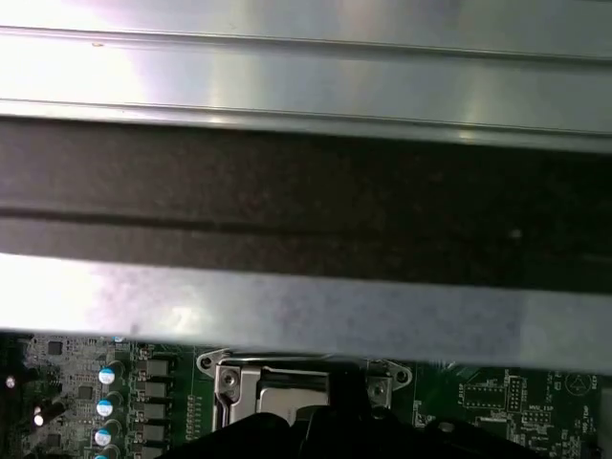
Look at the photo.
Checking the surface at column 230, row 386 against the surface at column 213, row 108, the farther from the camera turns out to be the surface at column 213, row 108.
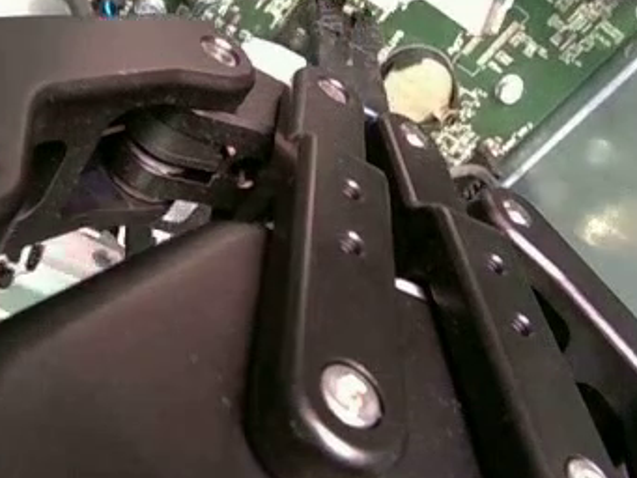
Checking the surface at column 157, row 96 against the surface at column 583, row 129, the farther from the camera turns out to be the surface at column 583, row 129.
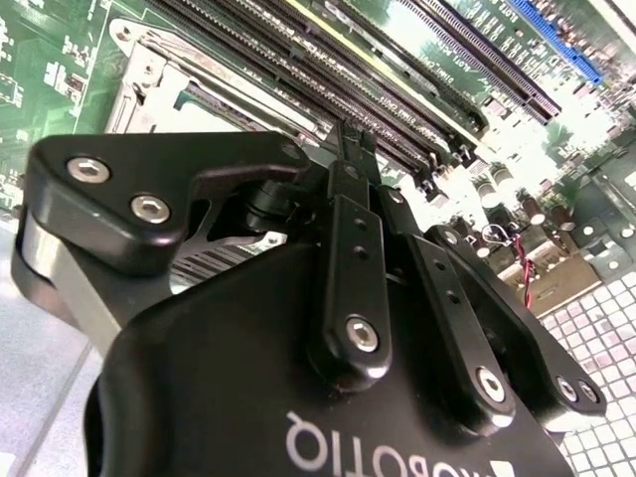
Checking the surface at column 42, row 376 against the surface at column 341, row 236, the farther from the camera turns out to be the surface at column 42, row 376.
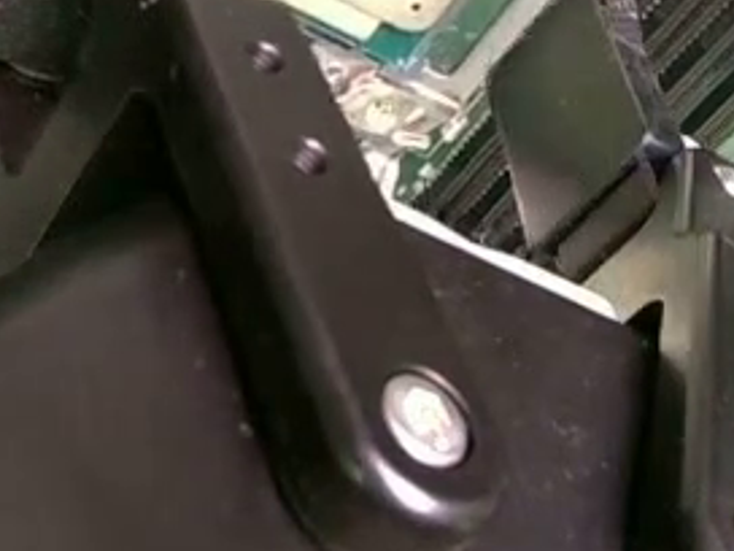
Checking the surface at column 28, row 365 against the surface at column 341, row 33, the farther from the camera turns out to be the surface at column 341, row 33.
